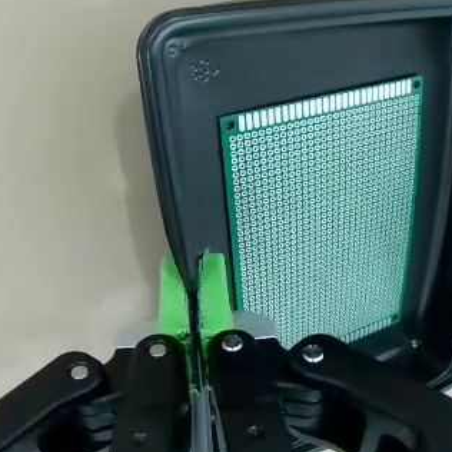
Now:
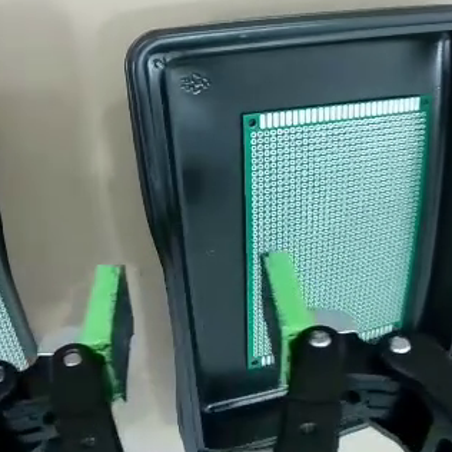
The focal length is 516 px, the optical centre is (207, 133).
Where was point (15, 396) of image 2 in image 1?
on the gripper
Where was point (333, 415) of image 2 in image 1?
on the gripper
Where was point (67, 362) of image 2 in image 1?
on the gripper
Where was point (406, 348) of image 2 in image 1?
on the gripper
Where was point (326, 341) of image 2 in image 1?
on the gripper
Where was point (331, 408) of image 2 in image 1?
on the gripper
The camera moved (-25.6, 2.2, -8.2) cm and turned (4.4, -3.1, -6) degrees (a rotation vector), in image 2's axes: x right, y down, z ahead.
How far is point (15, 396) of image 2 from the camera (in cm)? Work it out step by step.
Match in image 1: it moves with the camera, so can't triangulate
Depth by eye ~ 9.0 cm
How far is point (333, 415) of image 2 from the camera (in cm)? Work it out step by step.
Match in image 1: it moves with the camera, so can't triangulate
Depth by eye ~ 8.1 cm
